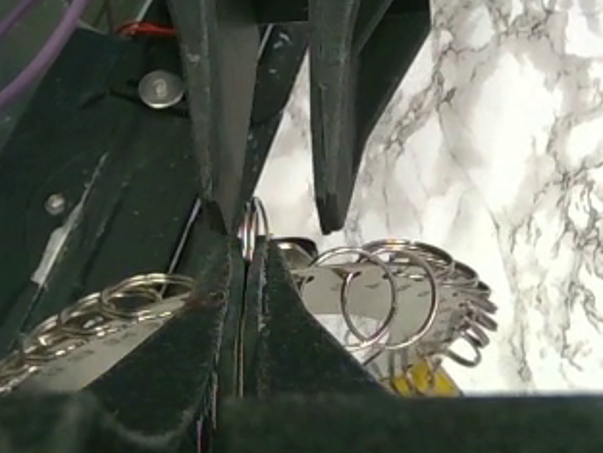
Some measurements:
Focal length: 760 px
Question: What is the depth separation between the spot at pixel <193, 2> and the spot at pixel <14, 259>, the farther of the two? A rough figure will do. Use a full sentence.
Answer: Depth-wise, the spot at pixel <14, 259> exceeds the spot at pixel <193, 2> by 0.26m.

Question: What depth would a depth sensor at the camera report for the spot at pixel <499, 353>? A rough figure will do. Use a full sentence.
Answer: The z-distance from the camera to the spot at pixel <499, 353> is 0.42m.

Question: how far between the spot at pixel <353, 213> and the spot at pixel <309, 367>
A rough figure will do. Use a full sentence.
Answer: As the crow flies, the spot at pixel <353, 213> to the spot at pixel <309, 367> is 0.37m.

